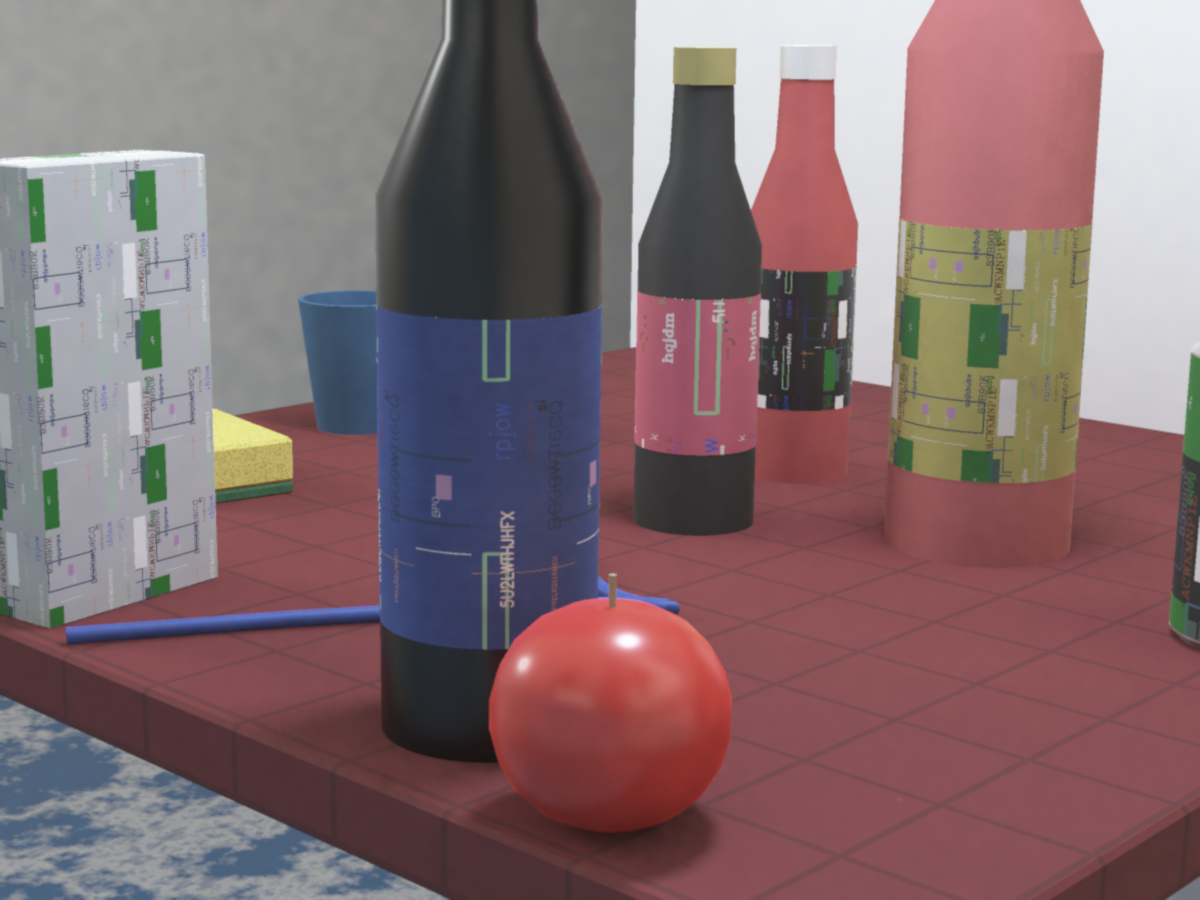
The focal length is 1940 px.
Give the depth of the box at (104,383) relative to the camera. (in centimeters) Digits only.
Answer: 79.0
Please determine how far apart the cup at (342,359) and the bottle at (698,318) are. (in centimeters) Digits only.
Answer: 29.6
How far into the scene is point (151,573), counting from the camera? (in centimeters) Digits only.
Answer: 82.5
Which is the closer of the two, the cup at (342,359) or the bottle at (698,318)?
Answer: bottle
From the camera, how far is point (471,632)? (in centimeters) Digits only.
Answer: 64.1
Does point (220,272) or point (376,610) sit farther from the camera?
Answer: point (220,272)
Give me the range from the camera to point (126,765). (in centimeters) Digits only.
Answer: 310.6
